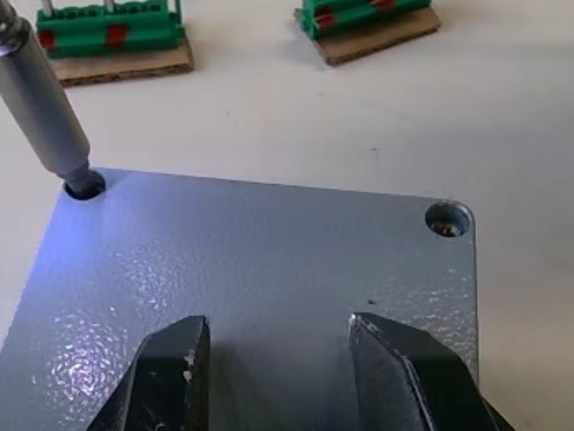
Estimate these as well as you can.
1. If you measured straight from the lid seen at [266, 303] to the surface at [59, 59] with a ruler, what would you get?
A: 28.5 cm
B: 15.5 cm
B
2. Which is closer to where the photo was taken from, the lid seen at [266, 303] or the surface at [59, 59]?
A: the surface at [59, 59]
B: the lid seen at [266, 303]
B
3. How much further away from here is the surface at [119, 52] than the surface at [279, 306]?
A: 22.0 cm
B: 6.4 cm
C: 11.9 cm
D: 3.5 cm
C
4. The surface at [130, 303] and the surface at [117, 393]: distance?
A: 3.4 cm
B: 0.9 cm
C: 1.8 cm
A
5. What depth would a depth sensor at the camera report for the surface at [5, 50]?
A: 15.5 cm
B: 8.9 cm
B
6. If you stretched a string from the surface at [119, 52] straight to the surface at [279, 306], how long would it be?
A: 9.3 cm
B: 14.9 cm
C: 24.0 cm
B
